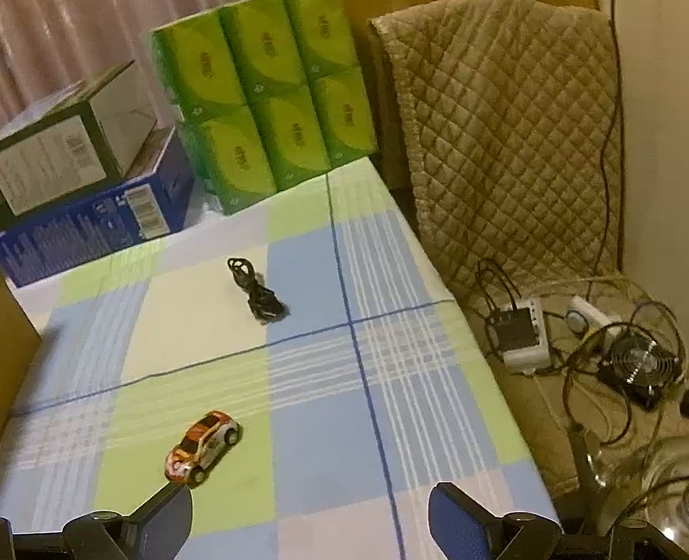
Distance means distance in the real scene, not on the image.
Measured point to point, the spot at 483,164 and the spot at 118,540 are 31.3 inches apart.
The picture puts the spot at 416,192 at a depth of 31.3 inches.
Weighing the spot at 148,49 against the spot at 118,540 for camera distance, the nearer is the spot at 118,540.
The estimated distance from the spot at 148,49 to the spot at 24,259 is 13.4 inches.
Straight-line distance, the spot at 196,259 to the spot at 416,192: 14.5 inches.
Ranking the spot at 24,259 and the spot at 483,164 by depth, the farther comes out as the spot at 483,164.
